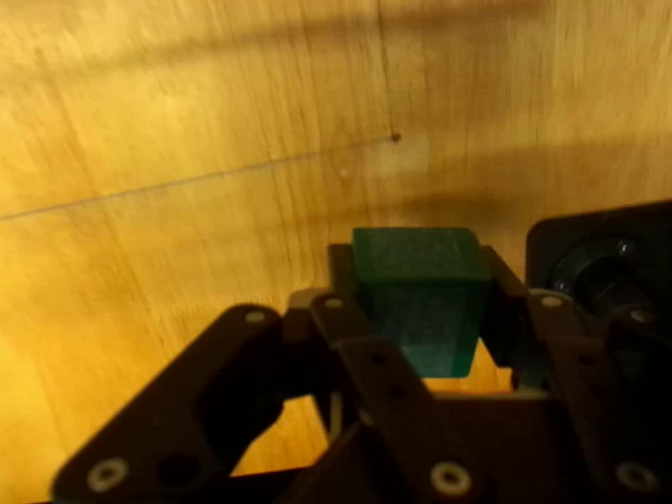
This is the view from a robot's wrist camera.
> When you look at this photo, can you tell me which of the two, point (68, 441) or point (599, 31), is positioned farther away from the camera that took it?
Point (68, 441) lies farther out.
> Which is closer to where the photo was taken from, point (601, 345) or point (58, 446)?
Point (601, 345).
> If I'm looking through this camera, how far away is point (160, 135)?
It's 27.3 centimeters away.
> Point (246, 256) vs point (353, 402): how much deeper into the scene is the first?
It's 21.6 centimeters deeper.
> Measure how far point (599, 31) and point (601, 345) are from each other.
approx 21.6 centimeters
